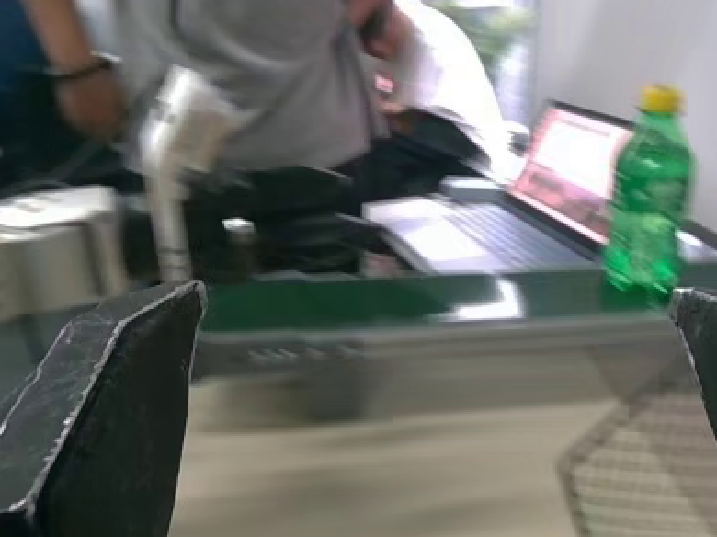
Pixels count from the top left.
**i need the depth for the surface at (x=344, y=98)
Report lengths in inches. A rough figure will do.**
41

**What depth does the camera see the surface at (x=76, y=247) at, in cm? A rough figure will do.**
36

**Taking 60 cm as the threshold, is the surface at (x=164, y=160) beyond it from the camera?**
No.

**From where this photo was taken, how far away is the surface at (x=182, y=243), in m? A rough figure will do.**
0.36

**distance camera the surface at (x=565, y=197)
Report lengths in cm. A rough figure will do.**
121

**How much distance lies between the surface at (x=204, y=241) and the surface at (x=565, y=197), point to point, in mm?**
944

